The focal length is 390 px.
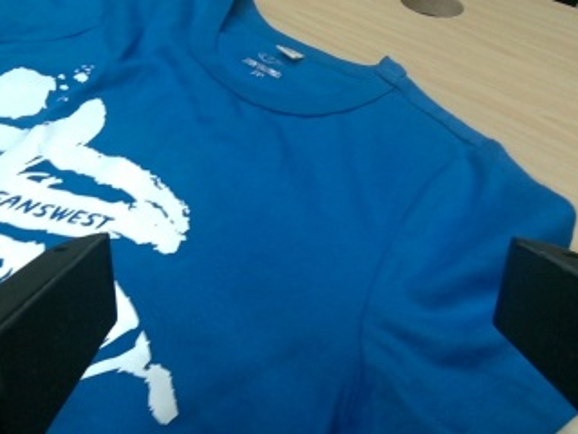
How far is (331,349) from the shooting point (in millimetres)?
133

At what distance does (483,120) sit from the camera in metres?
0.222

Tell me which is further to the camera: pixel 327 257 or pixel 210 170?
pixel 210 170

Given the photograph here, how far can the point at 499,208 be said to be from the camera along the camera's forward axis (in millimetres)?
176

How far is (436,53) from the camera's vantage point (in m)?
0.266

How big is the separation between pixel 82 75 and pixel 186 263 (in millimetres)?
142

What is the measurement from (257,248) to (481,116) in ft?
0.503

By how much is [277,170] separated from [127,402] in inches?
4.42

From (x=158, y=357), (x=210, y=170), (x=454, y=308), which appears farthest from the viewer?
(x=210, y=170)

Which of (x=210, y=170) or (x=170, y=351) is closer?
(x=170, y=351)

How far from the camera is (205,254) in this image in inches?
6.03

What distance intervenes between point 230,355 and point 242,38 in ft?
0.683

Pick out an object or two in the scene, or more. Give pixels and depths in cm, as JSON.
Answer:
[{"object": "collar", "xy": [280, 76], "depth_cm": 23.2}]

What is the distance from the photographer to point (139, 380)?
0.122 meters

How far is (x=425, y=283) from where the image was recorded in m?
0.153

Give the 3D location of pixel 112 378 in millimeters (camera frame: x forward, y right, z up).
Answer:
(121, -56, -52)

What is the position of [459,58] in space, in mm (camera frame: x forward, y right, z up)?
(263, 111, 104)

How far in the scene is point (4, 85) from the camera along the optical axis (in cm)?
20.2
